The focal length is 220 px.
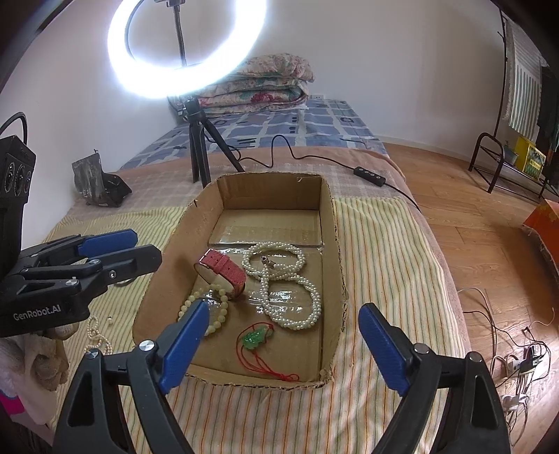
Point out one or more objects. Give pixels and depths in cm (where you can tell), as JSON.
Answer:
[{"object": "tripod", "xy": [197, 140], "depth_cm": 32.3}, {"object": "pearl necklace", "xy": [273, 249]}, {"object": "green pendant", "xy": [257, 337], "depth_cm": 19.0}, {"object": "cardboard box", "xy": [269, 192], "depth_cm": 31.6}, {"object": "red watch", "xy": [224, 267], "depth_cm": 19.7}, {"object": "cream bead bracelet", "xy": [224, 307]}]

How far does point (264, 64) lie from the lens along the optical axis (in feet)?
2.50

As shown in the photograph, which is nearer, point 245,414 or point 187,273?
point 245,414

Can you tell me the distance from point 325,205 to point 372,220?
87mm

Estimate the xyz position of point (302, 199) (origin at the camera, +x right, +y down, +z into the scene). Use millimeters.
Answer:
(30, -65, 316)

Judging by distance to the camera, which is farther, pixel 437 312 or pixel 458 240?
pixel 458 240

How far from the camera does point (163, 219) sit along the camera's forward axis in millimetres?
347

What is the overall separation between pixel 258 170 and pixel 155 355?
0.44m

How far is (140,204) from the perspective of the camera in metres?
0.40

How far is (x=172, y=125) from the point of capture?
0.99m

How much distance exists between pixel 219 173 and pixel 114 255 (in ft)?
1.29

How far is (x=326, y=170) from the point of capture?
42.5 cm

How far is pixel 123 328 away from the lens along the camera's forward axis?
0.21 metres

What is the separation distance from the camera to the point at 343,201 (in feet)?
1.13

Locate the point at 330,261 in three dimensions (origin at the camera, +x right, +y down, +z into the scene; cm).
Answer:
(5.0, 1.8, 21.7)

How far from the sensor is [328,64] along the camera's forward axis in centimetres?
106.8

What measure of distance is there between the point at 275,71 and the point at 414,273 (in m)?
1.03

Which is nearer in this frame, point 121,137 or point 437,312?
point 437,312
